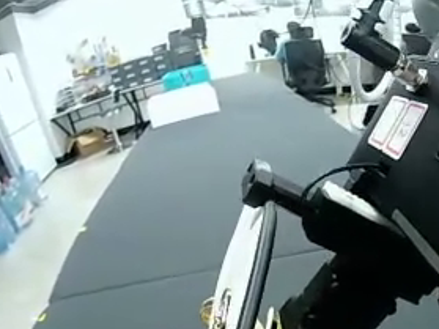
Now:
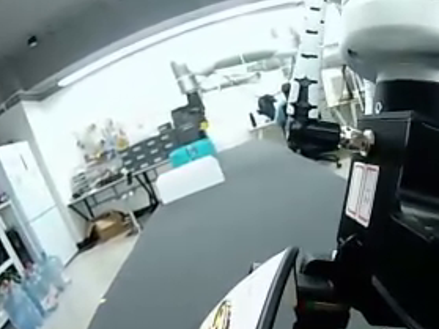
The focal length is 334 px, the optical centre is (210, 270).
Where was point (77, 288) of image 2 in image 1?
[54, 206]
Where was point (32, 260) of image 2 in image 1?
[9, 174]
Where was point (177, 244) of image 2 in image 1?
[165, 173]
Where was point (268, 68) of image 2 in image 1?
[279, 4]
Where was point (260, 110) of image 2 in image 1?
[261, 44]
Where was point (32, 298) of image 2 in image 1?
[6, 214]
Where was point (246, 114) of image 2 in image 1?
[246, 45]
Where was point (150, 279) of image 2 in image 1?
[135, 209]
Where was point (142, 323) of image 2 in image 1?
[126, 259]
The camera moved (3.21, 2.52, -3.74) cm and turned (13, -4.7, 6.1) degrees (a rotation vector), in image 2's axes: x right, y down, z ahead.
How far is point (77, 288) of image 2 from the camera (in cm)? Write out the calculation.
In image 1: (54, 206)
Lens distortion: too large to triangulate
Estimated depth: about 376.2 cm
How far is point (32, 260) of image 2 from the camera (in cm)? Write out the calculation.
In image 1: (9, 174)
Lens distortion: too large to triangulate
Estimated depth: about 430.9 cm
